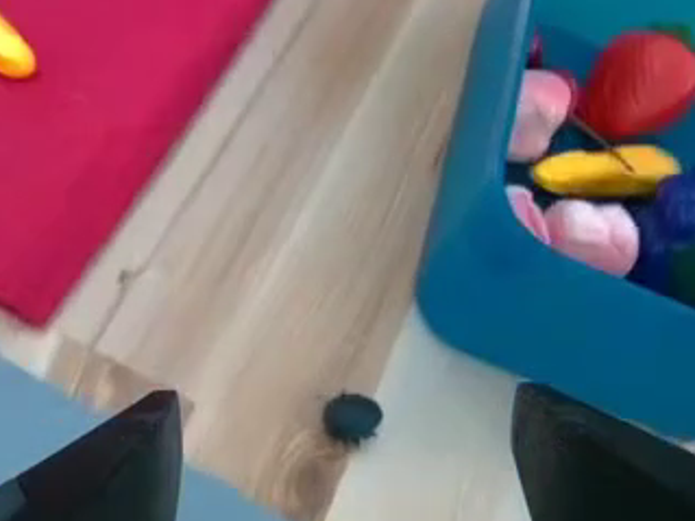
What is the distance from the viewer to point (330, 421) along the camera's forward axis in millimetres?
195

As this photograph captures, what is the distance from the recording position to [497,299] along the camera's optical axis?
0.195 metres

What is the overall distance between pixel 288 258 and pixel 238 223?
1.9cm

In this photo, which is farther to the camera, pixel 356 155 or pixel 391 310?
pixel 356 155

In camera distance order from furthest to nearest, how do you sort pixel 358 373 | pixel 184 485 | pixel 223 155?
pixel 223 155
pixel 358 373
pixel 184 485

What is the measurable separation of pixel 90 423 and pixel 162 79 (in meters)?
0.117

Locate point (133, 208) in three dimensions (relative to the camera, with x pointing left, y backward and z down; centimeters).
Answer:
(6.6, -21.1, -1.6)

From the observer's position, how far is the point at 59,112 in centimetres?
21.3

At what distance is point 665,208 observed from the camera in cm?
24.6

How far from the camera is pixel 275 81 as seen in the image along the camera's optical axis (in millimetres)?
255

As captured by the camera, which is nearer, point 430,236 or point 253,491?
point 253,491

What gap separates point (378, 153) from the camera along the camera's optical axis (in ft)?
0.837

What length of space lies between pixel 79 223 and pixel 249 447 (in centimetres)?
8.0

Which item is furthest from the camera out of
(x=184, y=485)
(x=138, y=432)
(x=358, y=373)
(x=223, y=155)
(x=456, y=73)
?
(x=456, y=73)

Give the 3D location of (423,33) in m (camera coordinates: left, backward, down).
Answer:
(-0.030, -0.294, -0.091)

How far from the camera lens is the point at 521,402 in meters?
0.106

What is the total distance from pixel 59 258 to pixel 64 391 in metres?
0.038

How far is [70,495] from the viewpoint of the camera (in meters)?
0.067

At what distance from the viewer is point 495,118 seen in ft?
0.629

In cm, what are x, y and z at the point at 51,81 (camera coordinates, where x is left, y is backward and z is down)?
(9.4, -21.7, -5.7)

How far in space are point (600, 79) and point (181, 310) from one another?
0.185 metres

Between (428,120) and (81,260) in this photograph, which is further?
(428,120)
